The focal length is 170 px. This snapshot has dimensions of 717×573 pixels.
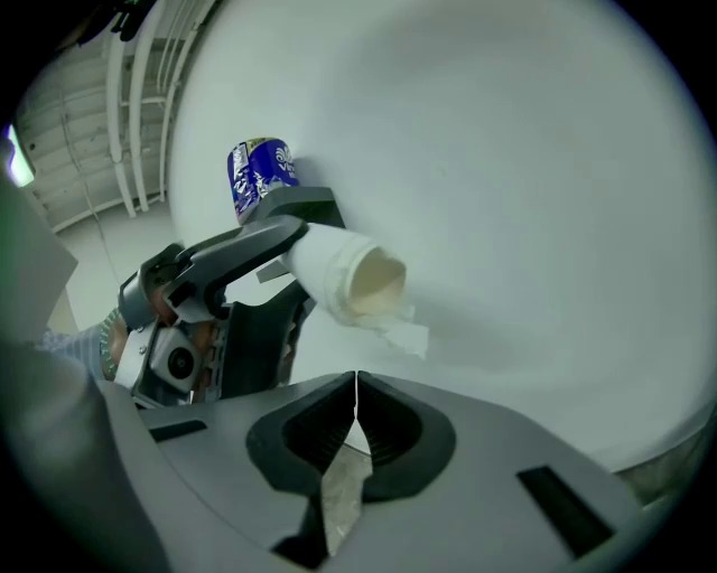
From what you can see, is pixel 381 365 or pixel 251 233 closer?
pixel 251 233

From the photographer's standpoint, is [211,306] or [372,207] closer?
[211,306]

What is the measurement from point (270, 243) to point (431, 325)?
20.9cm

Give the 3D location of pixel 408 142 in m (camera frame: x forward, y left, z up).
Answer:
(0.147, -0.054, 0.157)

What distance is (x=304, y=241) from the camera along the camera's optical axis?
4.23 inches

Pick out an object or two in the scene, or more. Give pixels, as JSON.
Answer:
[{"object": "nearly spent white paper roll", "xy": [343, 275]}]

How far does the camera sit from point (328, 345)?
363 millimetres

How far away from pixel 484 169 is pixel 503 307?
0.484ft

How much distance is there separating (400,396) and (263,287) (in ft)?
1.48

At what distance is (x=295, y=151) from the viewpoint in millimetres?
224

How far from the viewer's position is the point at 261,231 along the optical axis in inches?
3.91

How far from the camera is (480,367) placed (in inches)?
7.67

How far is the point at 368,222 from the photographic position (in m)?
0.21

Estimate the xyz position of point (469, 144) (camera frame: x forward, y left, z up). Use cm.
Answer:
(11.8, -10.9, 13.9)

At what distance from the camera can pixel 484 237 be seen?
14.7 centimetres

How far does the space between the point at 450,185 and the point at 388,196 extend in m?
0.07

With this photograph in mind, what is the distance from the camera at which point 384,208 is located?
19.2 centimetres

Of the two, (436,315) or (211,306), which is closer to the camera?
(211,306)
